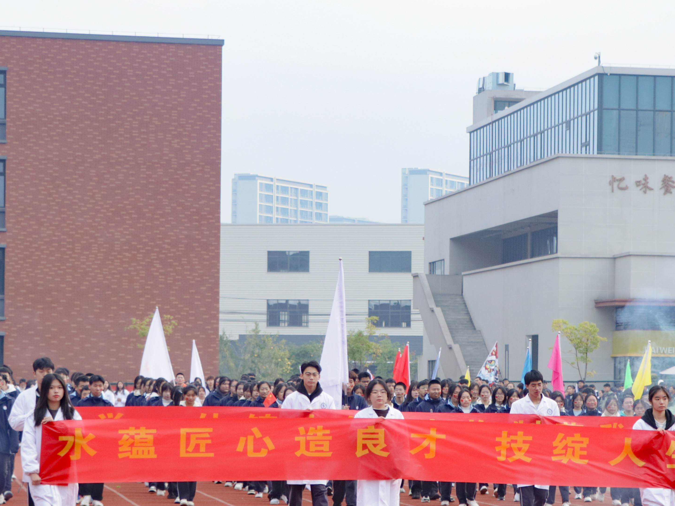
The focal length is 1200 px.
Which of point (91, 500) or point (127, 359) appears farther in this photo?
point (127, 359)

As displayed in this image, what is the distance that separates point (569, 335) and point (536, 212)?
821 cm

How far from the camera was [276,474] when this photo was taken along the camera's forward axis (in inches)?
491

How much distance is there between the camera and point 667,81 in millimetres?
52469

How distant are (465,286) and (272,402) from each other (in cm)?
4277

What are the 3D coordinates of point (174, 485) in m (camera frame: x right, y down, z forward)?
(-2.47, 3.54, 18.50)

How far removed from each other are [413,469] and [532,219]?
43.7 m

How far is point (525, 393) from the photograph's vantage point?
1667 centimetres

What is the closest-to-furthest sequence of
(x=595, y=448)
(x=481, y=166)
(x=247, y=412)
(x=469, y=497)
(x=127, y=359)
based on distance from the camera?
(x=595, y=448) < (x=247, y=412) < (x=469, y=497) < (x=127, y=359) < (x=481, y=166)

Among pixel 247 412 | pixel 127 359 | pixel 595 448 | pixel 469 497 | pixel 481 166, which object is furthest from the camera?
pixel 481 166

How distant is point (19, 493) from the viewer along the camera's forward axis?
62.8 ft

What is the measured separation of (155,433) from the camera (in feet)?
40.9

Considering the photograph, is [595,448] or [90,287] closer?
[595,448]

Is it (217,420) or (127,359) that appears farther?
(127,359)

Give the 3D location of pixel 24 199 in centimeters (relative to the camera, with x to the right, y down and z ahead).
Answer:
(-1123, -191, 4441)

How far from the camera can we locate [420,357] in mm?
74935

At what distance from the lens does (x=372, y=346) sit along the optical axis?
63.1 m

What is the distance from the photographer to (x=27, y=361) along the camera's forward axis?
43560 mm

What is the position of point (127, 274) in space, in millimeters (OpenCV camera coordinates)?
(-7624, 783, 44564)

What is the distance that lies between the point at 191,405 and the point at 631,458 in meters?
8.50

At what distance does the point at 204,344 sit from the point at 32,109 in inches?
413

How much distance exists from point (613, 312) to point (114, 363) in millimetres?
20315

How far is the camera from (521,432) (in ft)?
41.8
